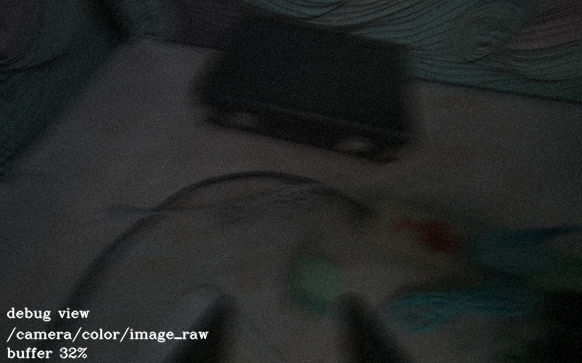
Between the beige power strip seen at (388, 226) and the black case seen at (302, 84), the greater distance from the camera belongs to the black case.
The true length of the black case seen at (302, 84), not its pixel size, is 29.7 cm.
